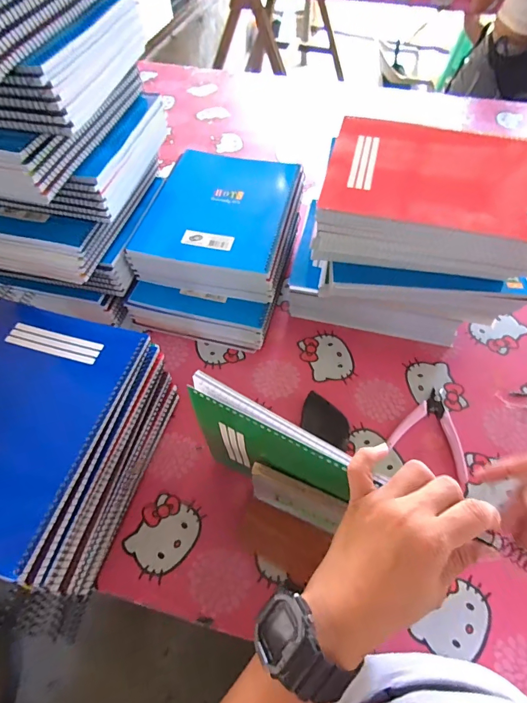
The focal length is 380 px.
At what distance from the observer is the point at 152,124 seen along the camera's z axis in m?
0.538

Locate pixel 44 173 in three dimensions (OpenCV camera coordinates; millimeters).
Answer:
(-224, -183, 392)

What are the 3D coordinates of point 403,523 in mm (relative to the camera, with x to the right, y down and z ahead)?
(87, 107, 239)

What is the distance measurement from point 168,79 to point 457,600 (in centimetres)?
128.2

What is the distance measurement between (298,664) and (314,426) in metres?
0.296

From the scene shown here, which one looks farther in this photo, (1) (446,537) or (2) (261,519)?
(2) (261,519)

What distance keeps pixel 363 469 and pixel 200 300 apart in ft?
1.230

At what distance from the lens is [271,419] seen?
0.303 metres

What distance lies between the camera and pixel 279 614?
0.240 m

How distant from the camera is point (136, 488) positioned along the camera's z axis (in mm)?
468

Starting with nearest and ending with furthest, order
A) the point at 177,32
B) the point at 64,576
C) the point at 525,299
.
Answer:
the point at 64,576, the point at 525,299, the point at 177,32

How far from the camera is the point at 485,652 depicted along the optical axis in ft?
1.265

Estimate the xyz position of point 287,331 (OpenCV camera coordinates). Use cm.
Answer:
(3.7, -3.0, 59.4)

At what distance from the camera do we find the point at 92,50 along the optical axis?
387 millimetres

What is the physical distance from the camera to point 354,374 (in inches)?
21.90

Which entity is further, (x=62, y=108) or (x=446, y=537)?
(x=62, y=108)

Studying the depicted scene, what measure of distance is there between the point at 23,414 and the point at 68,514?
230 mm

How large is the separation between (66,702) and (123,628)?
0.247m

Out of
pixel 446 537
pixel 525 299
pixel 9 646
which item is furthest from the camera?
pixel 9 646

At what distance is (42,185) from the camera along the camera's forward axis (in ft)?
1.302

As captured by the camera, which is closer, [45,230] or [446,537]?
[446,537]

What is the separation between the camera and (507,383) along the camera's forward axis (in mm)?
542

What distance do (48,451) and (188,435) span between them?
21.3 centimetres
